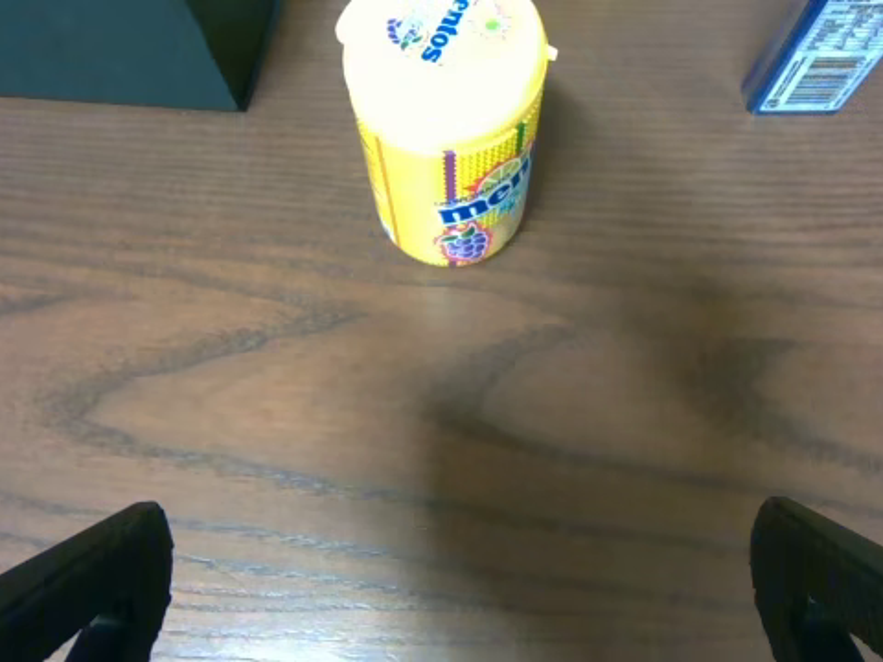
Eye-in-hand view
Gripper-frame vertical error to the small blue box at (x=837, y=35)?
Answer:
Up by 7.9 cm
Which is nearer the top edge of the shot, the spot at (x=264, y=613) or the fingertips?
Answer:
The fingertips
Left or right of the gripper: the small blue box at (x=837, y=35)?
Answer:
Right
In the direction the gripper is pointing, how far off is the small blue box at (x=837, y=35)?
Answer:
About 16.8 cm
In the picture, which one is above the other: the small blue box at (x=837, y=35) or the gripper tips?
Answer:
The small blue box at (x=837, y=35)
